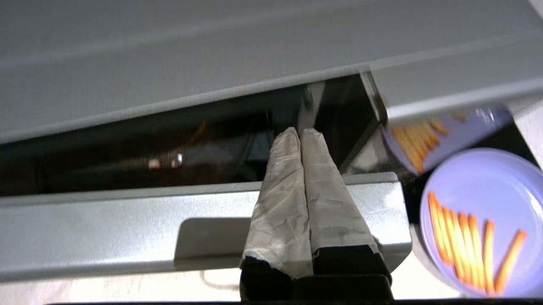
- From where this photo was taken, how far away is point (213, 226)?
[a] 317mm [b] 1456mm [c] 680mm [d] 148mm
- d
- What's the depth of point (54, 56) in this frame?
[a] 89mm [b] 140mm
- b
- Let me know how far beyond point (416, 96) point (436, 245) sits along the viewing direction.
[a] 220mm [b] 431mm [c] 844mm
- a
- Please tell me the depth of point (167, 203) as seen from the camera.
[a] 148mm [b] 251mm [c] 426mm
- a
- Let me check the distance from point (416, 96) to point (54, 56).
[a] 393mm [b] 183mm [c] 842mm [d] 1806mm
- b
